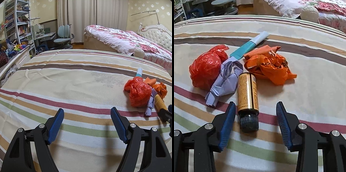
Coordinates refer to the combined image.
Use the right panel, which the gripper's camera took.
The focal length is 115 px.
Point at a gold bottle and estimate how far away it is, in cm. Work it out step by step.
Pixel: (247, 94)
Endpoints: (237, 103), (258, 101)
Size in pixels = sqrt((258 - 237)**2 + (103 - 101)**2) = 21 px
Physical size ~ 2.3 cm
Depth = focal length * physical size / size in pixels = 115 * 2.3 / 21 = 12.6 cm
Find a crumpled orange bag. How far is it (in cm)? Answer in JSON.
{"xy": [269, 66], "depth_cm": 13.8}
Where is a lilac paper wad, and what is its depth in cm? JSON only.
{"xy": [226, 79], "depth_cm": 14.0}
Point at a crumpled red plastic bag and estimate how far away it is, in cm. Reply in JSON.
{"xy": [206, 70], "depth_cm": 13.3}
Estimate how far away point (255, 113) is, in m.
0.12
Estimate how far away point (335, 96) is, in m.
0.14
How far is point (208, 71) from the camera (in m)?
0.13
